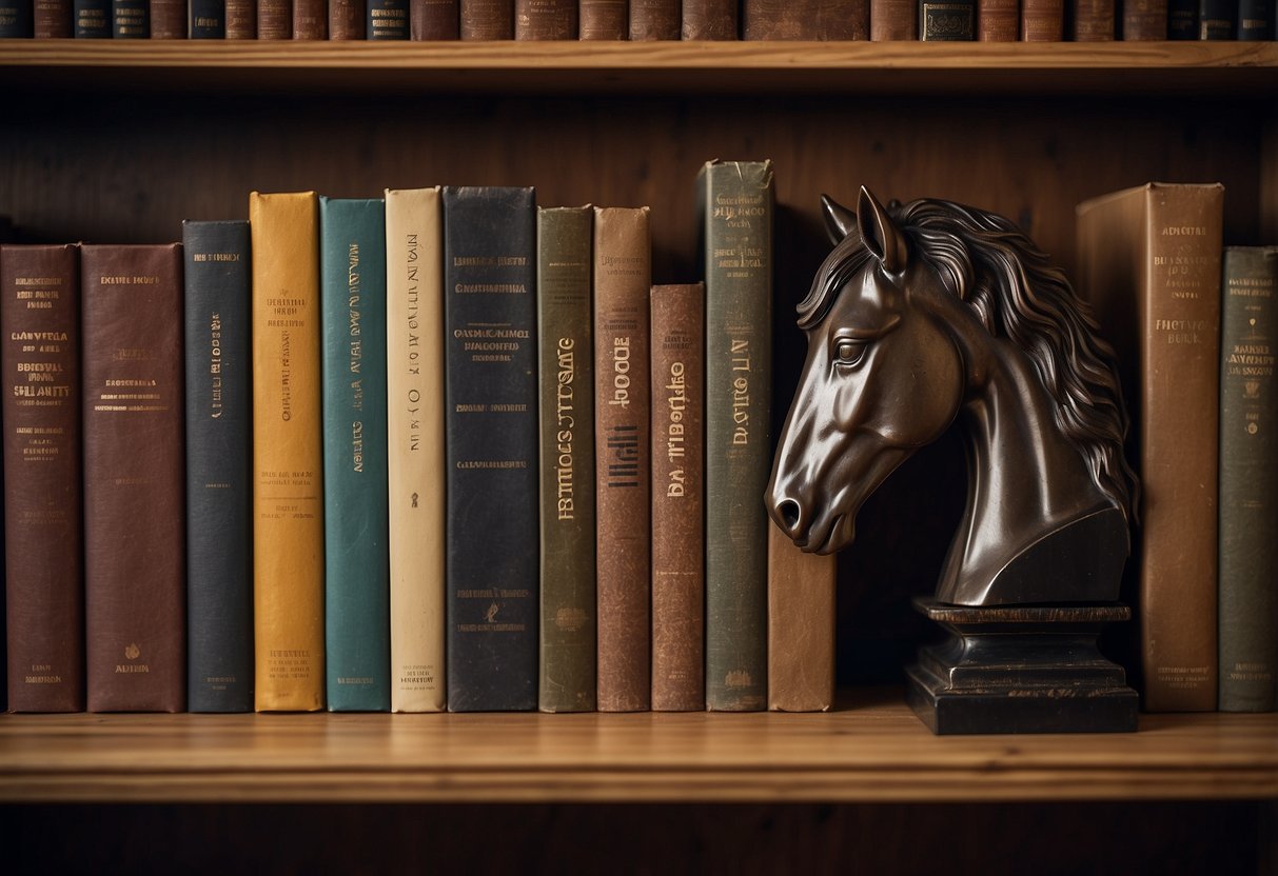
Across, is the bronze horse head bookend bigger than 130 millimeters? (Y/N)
Y

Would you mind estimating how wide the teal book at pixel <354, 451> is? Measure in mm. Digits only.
29

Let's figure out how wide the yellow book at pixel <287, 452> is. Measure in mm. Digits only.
30

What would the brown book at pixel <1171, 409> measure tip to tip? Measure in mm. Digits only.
246

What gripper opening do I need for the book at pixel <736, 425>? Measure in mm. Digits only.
29

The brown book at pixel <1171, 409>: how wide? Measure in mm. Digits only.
38

